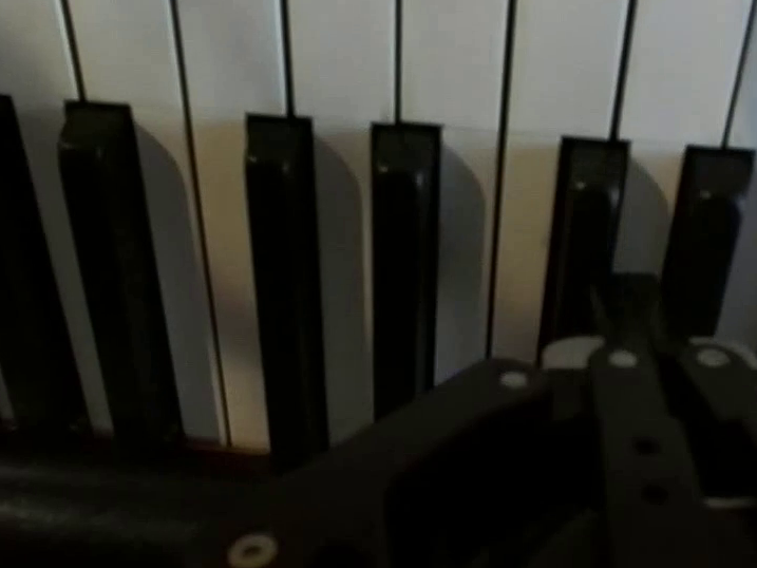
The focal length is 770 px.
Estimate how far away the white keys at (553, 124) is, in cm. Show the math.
True span ≈ 2.3 cm
Edges: (506, 119), (611, 132)
Span in the image = √((611 − 506)² + (132 − 119)²) = 106 px
Distance from the camera = focal length × true span / span in the image = 770 × 2.3 / 106 = 16.7 cm
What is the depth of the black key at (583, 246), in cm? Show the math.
True span ≈ 1.5 cm
Edges: (550, 243), (615, 250)
Span in the image = √((615 − 550)² + (250 − 243)²) = 65 px
Distance from the camera = focal length × true span / span in the image = 770 × 1.5 / 65 = 17.8 cm
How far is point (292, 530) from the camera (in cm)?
8.8
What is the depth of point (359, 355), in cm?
19.9
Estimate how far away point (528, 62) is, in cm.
16.2
